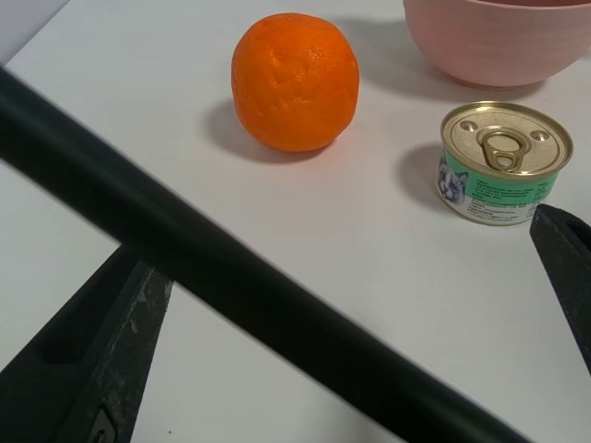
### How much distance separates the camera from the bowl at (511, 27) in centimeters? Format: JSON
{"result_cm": 27.1}

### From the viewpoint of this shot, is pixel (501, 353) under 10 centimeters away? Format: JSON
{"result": false}

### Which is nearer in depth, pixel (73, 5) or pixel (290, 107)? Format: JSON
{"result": "pixel (290, 107)"}

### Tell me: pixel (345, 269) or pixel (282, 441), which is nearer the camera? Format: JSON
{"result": "pixel (282, 441)"}

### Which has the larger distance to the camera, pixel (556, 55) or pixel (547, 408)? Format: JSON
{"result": "pixel (556, 55)"}

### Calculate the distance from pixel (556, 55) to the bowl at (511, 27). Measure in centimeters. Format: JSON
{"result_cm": 4.1}

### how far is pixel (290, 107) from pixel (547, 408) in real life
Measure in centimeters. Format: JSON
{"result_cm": 18.2}

